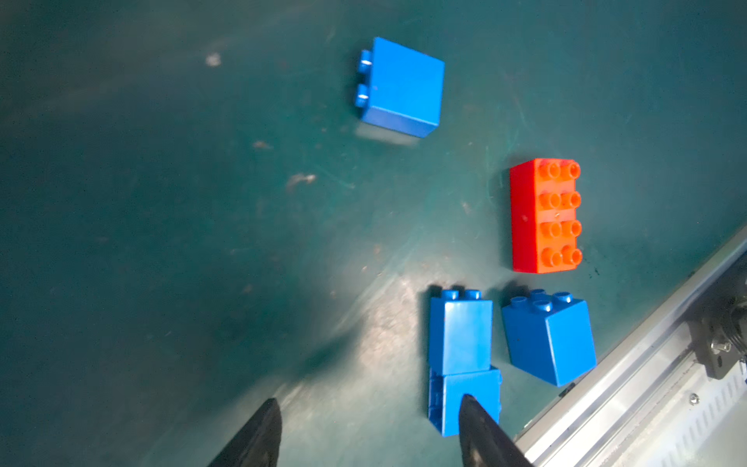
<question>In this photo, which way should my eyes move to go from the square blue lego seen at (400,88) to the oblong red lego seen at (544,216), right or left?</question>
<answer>right</answer>
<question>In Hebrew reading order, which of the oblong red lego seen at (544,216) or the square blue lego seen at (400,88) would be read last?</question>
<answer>the square blue lego</answer>
